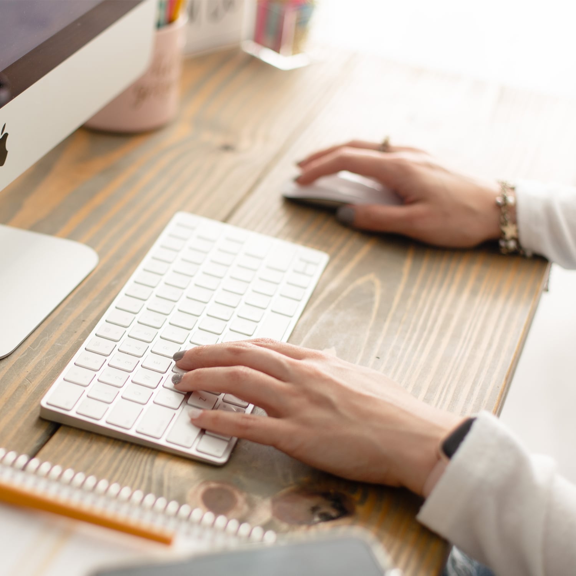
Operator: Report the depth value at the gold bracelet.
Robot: About 78.1 cm
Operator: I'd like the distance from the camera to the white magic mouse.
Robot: About 79.7 cm
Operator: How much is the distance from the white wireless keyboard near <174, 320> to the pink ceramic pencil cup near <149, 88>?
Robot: About 27.0 cm
